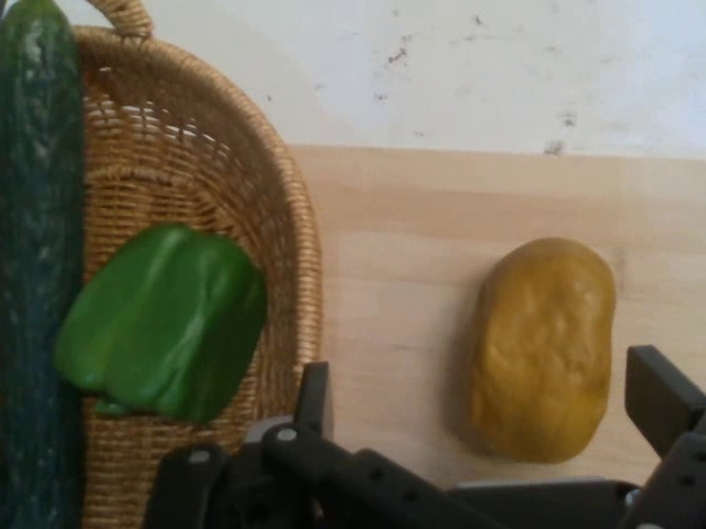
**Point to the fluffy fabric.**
I can't see the fluffy fabric here.

**is pixel 312,42 closer than 70 centimeters to the camera
Reply YES or NO.**
YES.

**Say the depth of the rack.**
I don't see the rack anywhere in the frame.

**What's the distance between the lumpy yellow-brown potato at 542,352 and pixel 650,104?**
Approximately 16.3 centimeters.

